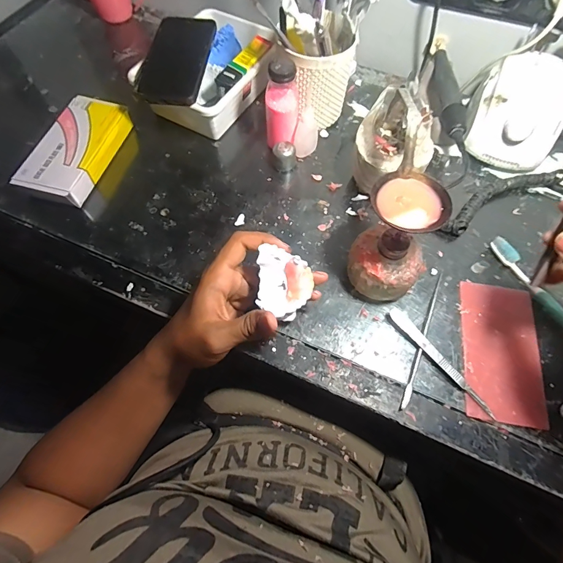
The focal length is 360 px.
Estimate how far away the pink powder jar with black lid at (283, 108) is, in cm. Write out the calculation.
Opposite edges: (282, 56), (282, 142)
Actual size ~ 10.5 cm
Size in pixels = 142 - 56 = 86 px
Distance = focal length * actual size / size in pixels = 360 * 10.5 / 86 = 44.0 cm
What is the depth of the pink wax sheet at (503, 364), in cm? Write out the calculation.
Opposite edges: (491, 285), (509, 425)
Actual size ~ 14.6 cm
Size in pixels = sqrt((509 - 491)**2 + (425 - 285)**2) = 141 px
Distance = focal length * actual size / size in pixels = 360 * 14.6 / 141 = 37.3 cm
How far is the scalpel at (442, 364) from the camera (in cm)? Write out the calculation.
Opposite edges: (389, 310), (494, 416)
Actual size ~ 15.3 cm
Size in pixels = sqrt((494 - 389)**2 + (416 - 310)**2) = 149 px
Distance = focal length * actual size / size in pixels = 360 * 15.3 / 149 = 37.0 cm
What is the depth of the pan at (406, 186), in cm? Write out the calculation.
Opposite edges: (398, 89), (445, 223)
Actual size ~ 13.0 cm
Size in pixels = sqrt((445 - 398)**2 + (223 - 89)**2) = 142 px
Distance = focal length * actual size / size in pixels = 360 * 13.0 / 142 = 33.0 cm
